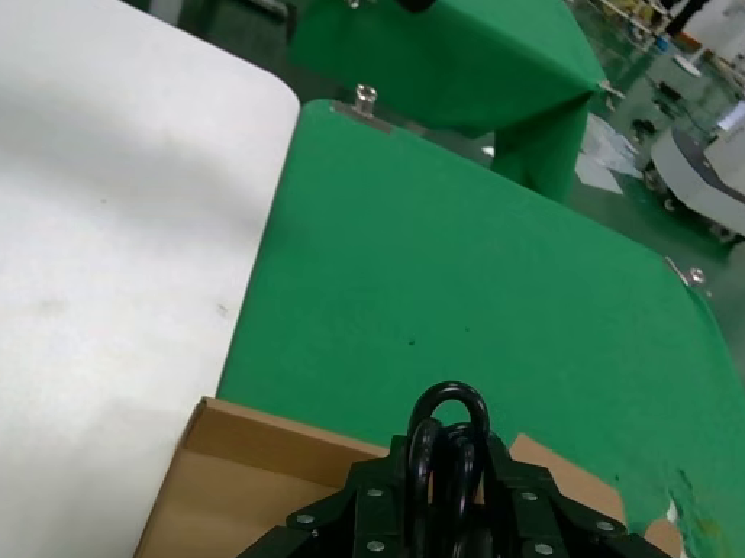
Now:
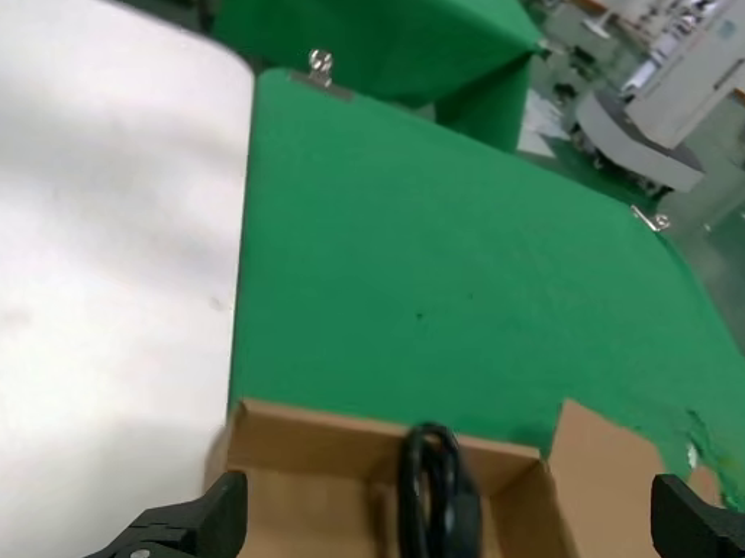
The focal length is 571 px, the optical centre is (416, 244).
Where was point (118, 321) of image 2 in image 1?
[133, 316]
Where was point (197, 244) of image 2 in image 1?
[216, 255]
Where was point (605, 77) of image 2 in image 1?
[690, 116]
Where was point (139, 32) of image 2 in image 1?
[203, 59]
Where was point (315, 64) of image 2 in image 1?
[361, 96]
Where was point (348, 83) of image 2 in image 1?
[404, 111]
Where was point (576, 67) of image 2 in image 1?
[659, 103]
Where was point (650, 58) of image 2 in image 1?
[743, 99]
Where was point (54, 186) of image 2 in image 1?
[102, 194]
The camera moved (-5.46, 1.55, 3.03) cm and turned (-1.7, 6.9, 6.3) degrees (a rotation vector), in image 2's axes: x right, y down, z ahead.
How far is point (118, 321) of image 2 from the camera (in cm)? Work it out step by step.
In image 1: (133, 316)
Lens distortion: small
With the camera's turn undone = (133, 316) rotated by (1.7, -6.9, -6.3) degrees = (53, 340)
Shift in x = 53 - 118 = -65 px
Pixels from centre = 53 - 416 = -363 px
Depth = (focal length * move right - pixels from centre * move ahead) / shift = (571 * (-5.46) - (-363) * 3.03) / (-65) = (-3117.66 - (-1099.89)) / (-65) = -2017.77 / (-65) = 31.0 cm
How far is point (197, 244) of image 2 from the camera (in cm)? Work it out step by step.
In image 1: (216, 255)
Lens distortion: small
With the camera's turn undone = (216, 255) rotated by (1.7, -6.9, -6.3) degrees = (137, 265)
Shift in x = 137 - 197 = -60 px
Pixels from centre = 137 - 416 = -279 px
Depth = (focal length * move right - pixels from centre * move ahead) / shift = (571 * (-5.46) - (-279) * 3.03) / (-60) = (-3117.66 - (-845.37)) / (-60) = -2272.29 / (-60) = 37.9 cm
